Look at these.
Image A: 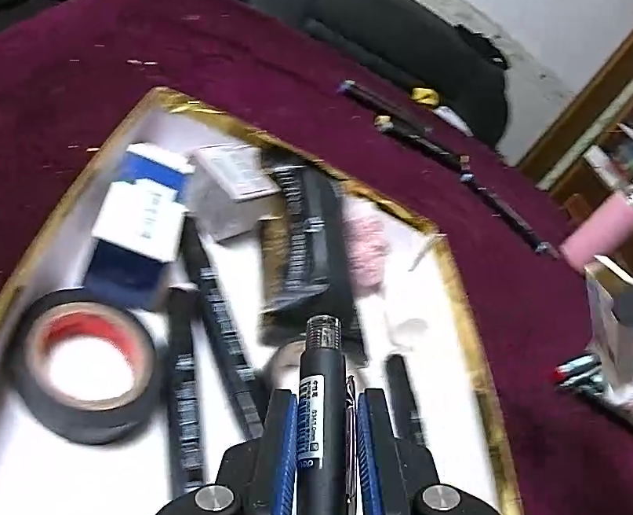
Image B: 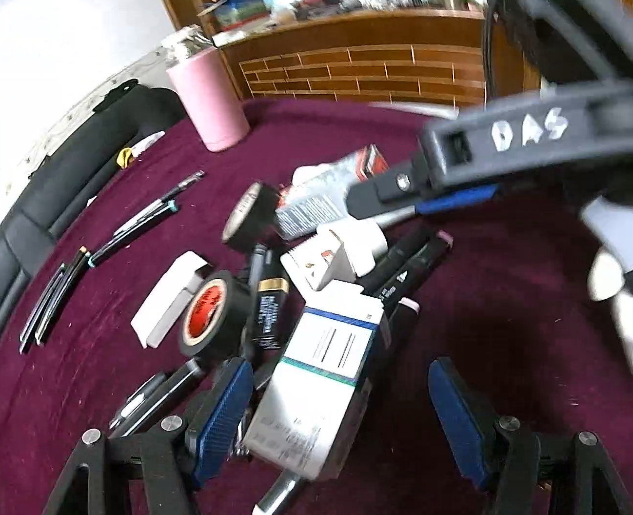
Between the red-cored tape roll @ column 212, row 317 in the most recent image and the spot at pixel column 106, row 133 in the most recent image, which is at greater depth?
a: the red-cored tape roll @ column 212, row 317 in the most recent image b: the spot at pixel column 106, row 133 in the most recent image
b
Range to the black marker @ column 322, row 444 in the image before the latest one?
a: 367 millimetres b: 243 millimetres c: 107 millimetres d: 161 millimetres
c
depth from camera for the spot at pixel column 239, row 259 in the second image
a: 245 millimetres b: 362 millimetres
a
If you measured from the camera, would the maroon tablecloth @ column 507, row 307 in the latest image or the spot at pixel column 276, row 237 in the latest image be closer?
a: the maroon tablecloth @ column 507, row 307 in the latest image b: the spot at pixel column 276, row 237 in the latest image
a
